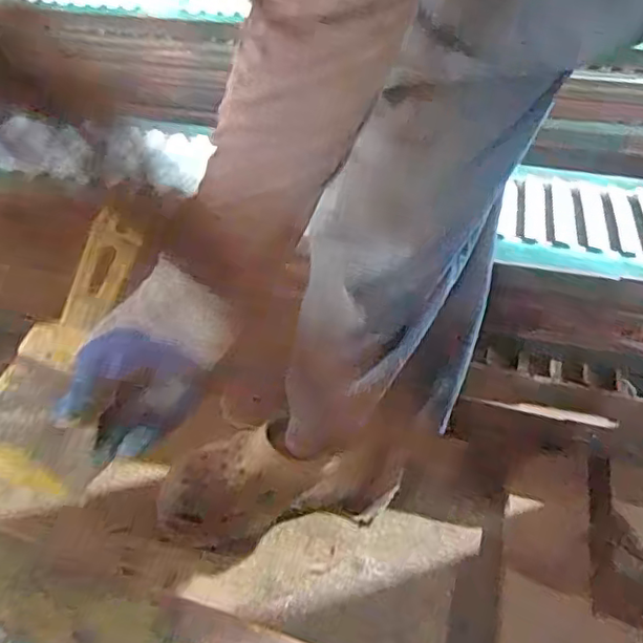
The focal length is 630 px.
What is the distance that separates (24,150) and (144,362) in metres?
0.95

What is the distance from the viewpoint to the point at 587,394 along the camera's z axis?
75.5 cm

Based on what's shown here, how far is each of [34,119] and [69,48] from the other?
10.33 inches

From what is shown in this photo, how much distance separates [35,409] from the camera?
44.0cm

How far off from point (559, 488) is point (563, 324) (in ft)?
0.65

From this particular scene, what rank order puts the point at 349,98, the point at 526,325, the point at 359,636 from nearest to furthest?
the point at 349,98 → the point at 359,636 → the point at 526,325

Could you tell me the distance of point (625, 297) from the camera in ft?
2.52

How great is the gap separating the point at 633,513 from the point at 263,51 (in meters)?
0.71

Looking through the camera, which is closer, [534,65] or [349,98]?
[349,98]

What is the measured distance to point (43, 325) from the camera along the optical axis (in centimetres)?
44.0

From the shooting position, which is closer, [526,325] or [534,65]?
[534,65]

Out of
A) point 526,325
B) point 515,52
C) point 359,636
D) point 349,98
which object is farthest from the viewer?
point 526,325

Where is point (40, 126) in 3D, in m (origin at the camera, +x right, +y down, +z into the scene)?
(-0.523, -0.368, 1.187)

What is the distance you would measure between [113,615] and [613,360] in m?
0.61

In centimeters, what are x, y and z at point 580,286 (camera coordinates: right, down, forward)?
(33.3, -4.5, 78.2)

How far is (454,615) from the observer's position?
0.70m

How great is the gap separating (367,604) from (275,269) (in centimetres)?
49.1

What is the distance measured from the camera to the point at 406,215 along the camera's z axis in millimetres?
503

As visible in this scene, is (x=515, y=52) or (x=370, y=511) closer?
(x=515, y=52)

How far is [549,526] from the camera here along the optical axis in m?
0.73

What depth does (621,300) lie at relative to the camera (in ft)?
2.52

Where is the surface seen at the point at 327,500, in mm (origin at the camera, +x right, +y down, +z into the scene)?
(10, 216, 794)

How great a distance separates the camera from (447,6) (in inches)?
16.74
